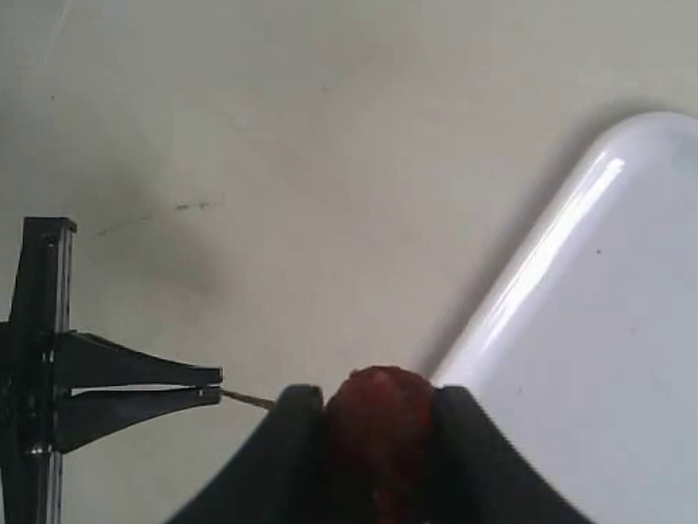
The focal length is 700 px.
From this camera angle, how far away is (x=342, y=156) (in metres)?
0.405

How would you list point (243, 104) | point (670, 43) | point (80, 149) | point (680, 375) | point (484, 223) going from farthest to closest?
1. point (80, 149)
2. point (243, 104)
3. point (484, 223)
4. point (670, 43)
5. point (680, 375)

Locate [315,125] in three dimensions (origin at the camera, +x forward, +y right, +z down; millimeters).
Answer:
(427, -20, -84)

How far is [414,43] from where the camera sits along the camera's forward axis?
1.256ft

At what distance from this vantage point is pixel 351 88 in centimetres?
41.2

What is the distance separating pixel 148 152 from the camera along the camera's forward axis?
560 millimetres

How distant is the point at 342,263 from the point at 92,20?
445 mm

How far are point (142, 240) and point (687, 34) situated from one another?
1.315 ft

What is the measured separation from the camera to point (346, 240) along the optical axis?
0.390 metres

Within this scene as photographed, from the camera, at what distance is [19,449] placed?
26.4cm

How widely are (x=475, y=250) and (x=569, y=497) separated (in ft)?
0.376

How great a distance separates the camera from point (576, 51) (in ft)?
1.029

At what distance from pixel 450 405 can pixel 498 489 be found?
0.024m

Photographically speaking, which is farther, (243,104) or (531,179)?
(243,104)

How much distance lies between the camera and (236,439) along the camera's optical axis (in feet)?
1.395

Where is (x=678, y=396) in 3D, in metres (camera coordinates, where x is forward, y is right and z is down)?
(0.255, 0.121, 0.049)

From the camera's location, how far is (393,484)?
0.347 feet

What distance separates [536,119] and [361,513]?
0.253m

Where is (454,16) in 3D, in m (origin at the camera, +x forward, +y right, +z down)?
(0.367, 0.056, -0.131)

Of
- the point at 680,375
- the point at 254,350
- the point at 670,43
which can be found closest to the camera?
the point at 680,375

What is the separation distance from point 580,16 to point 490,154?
74 millimetres

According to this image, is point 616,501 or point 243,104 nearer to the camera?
point 616,501

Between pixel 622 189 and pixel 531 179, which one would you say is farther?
pixel 531 179
